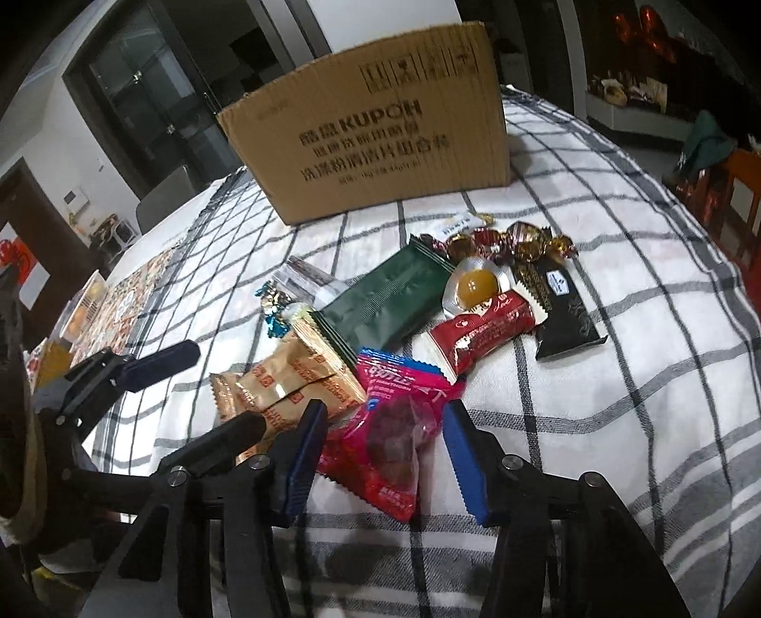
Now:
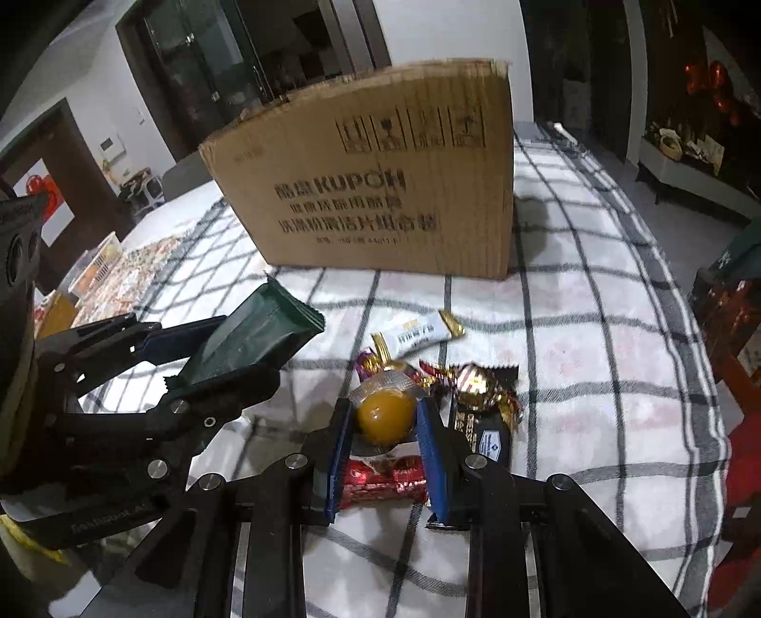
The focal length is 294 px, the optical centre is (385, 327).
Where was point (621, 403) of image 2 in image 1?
[637, 245]
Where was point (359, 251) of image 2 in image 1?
[382, 183]
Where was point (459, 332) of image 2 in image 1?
[490, 220]
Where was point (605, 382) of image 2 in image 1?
[618, 234]
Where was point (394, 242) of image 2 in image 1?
[413, 166]
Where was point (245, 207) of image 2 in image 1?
[266, 165]
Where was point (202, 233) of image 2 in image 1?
[198, 234]
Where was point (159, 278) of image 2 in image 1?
[160, 284]
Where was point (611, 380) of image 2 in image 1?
[622, 232]
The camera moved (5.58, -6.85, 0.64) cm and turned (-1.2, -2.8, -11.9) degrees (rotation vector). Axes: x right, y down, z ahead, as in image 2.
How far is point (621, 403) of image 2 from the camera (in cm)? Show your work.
Match in image 1: (637, 245)
Lens distortion: too large to triangulate
Depth by eye ≈ 13.1 cm
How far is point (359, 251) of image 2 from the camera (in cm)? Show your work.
Match in image 1: (382, 183)
Lens distortion: too large to triangulate
Depth by eye ≈ 22.7 cm
